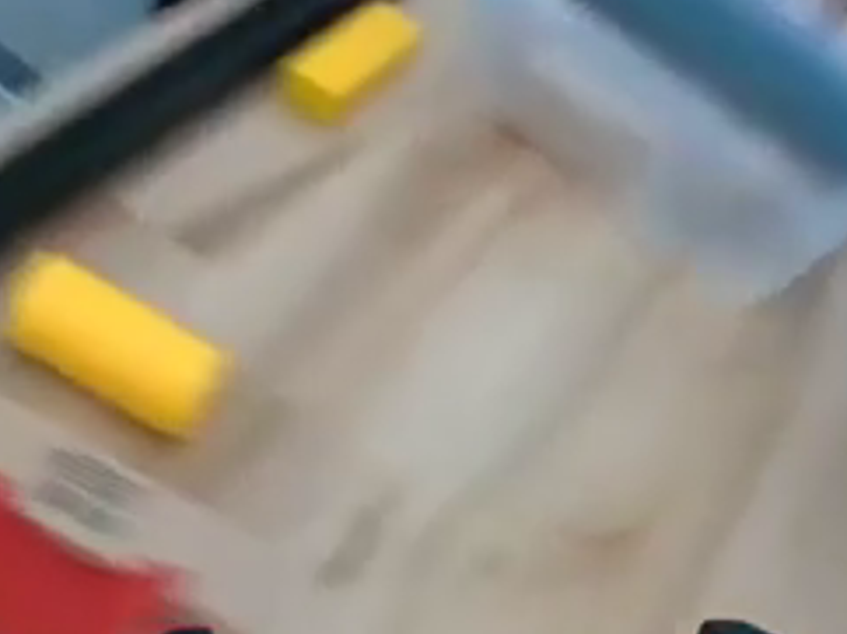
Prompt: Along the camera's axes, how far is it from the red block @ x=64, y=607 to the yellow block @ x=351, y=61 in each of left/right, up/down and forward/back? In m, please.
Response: Right 0.074 m / up 0.201 m / forward 0.165 m

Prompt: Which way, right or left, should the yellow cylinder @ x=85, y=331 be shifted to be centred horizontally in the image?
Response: Right

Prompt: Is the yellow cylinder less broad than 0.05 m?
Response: Yes

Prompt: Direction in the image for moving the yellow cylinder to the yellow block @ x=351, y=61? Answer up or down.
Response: Up

